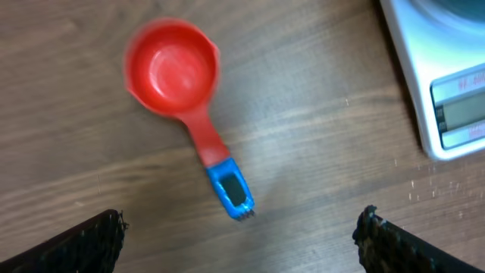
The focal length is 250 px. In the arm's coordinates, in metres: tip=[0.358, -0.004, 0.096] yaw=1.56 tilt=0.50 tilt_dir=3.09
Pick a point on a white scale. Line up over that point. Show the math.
White scale: pixel (436, 26)
Where the gripper would land: (239, 187)
Offset right in the image ~ 0.145 m
Offset up in the image ~ 0.119 m
Image right, in the arm's axes = (cos(yaw), sin(yaw)) = (cos(1.56), sin(1.56)) = (0.011, 1.000)
Image up, in the arm's axes = (-sin(yaw), cos(yaw)) = (-1.000, 0.011)
Move = offset right * image right + offset up * image up = 0.145 * (0.011, 1.000) + 0.119 * (-1.000, 0.011) = (-0.117, 0.146) m
New position = tip + move = (0.358, -0.004) + (-0.117, 0.146) = (0.241, 0.142) m
Length of the move = sqrt((-0.117)**2 + 0.146**2) = 0.187 m
Lined up to begin with (within 0.02 m)? 0.187 >= 0.02, so no
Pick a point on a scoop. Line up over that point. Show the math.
Scoop: pixel (172, 54)
Where the gripper would land: (239, 187)
Offset right in the image ~ -0.050 m
Offset up in the image ~ 0.098 m
Image right, in the arm's axes = (cos(yaw), sin(yaw)) = (cos(1.56), sin(1.56)) = (0.011, 1.000)
Image up, in the arm's axes = (-sin(yaw), cos(yaw)) = (-1.000, 0.011)
Move = offset right * image right + offset up * image up = -0.050 * (0.011, 1.000) + 0.098 * (-1.000, 0.011) = (-0.099, -0.049) m
New position = tip + move = (0.358, -0.004) + (-0.099, -0.049) = (0.259, -0.053) m
Length of the move = sqrt((-0.099)**2 + (-0.049)**2) = 0.110 m
Lined up to begin with (within 0.02 m)? 0.110 >= 0.02, so no
